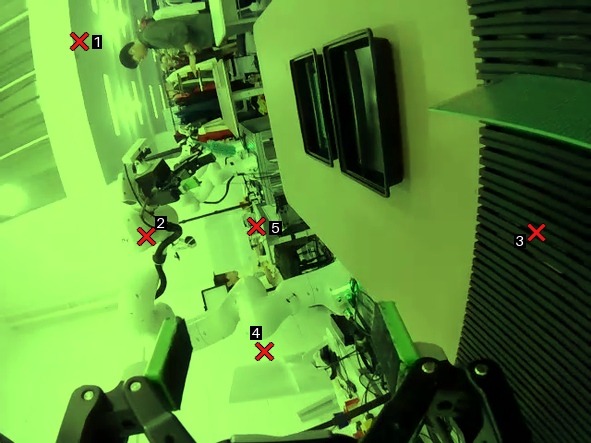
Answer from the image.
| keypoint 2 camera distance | 0.7m |
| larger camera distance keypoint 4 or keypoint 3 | keypoint 4 |
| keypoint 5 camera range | 2.8m |
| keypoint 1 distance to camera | 3.1m |
